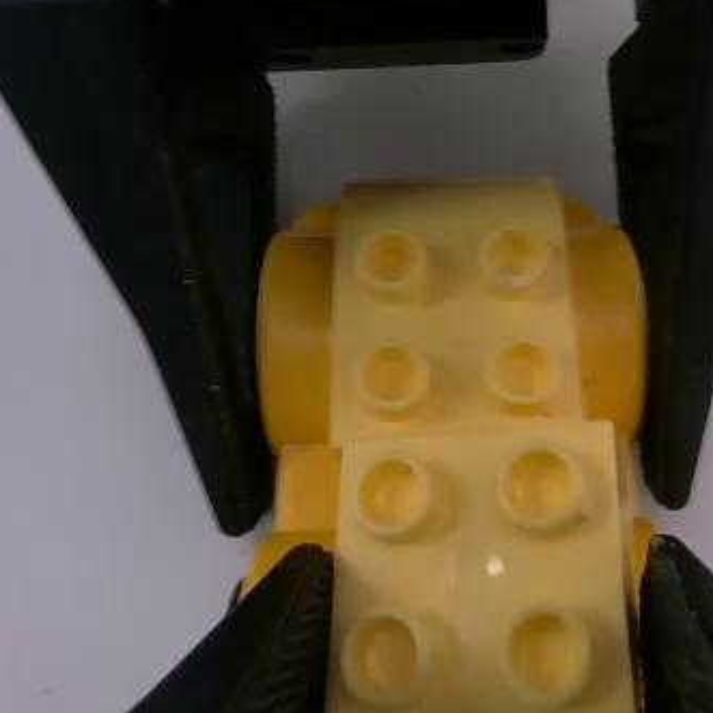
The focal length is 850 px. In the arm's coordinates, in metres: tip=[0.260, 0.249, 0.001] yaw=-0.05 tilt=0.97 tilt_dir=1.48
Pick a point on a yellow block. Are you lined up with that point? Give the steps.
Yellow block: at (481, 642)
Where the gripper would land if it went straight down: (486, 587)
Error right in the picture ~ -0.002 m
Error up in the picture ~ -0.006 m
Picture right, in the arm's axes = (cos(yaw), sin(yaw)) = (cos(-0.05), sin(-0.05)) = (0.999, -0.050)
Picture up, in the arm's axes = (-sin(yaw), cos(yaw)) = (0.050, 0.999)
Move = error right * picture right + error up * picture up = -0.002 * (0.999, -0.050) + (-0.006) * (0.050, 0.999) = (-0.002, -0.006) m
Goal = tip + move = (0.260, 0.249) + (-0.002, -0.006) = (0.258, 0.243) m
Length of the move = sqrt((-0.002)**2 + (-0.006)**2) = 0.006 m
Lined up (within 0.02 m)? 0.006 < 0.02, so yes
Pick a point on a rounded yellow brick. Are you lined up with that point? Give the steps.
Rounded yellow brick: at (548, 655)
Where the gripper would land if it went straight down: (486, 587)
Error right in the picture ~ 0.005 m
Error up in the picture ~ -0.008 m
Picture right, in the arm's axes = (cos(yaw), sin(yaw)) = (cos(-0.05), sin(-0.05)) = (0.999, -0.050)
Picture up, in the arm's axes = (-sin(yaw), cos(yaw)) = (0.050, 0.999)
Move = error right * picture right + error up * picture up = 0.005 * (0.999, -0.050) + (-0.008) * (0.050, 0.999) = (0.005, -0.008) m
Goal = tip + move = (0.260, 0.249) + (0.005, -0.008) = (0.265, 0.241) m
Length of the move = sqrt(0.005**2 + (-0.008)**2) = 0.009 m
Lined up (within 0.02 m)? 0.009 < 0.02, so yes
